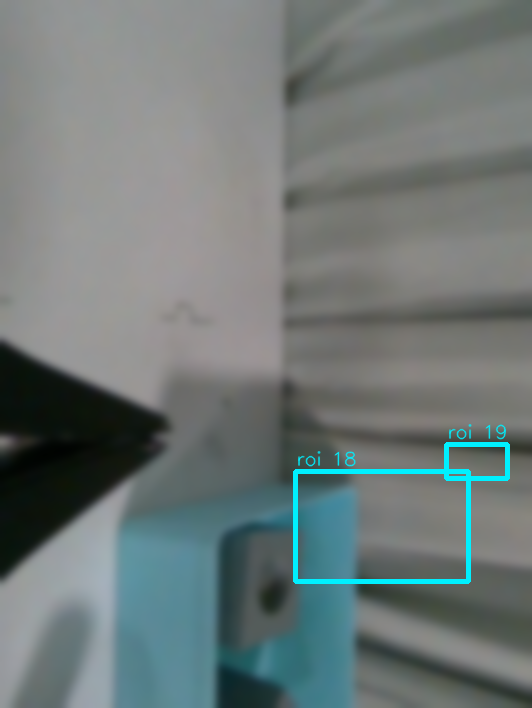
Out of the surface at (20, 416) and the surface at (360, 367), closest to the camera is the surface at (20, 416).
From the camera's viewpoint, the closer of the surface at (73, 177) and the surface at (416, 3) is the surface at (73, 177).
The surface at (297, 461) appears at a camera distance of 0.632 m.
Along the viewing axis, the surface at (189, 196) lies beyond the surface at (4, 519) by 0.456 m.
